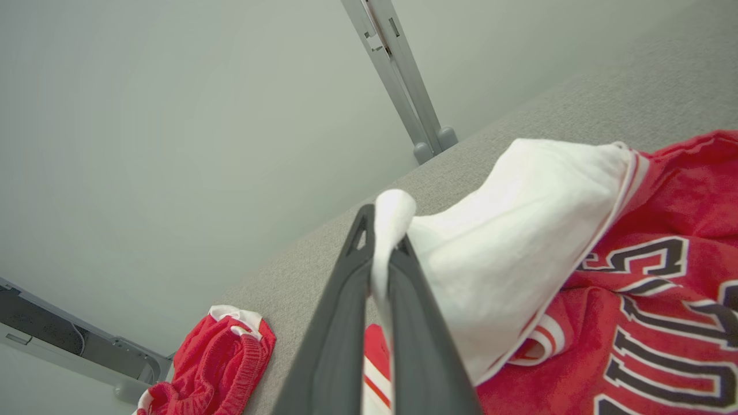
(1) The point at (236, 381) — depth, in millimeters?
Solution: about 226 mm
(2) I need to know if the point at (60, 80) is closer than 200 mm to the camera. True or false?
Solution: false
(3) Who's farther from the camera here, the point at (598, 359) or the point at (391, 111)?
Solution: the point at (391, 111)
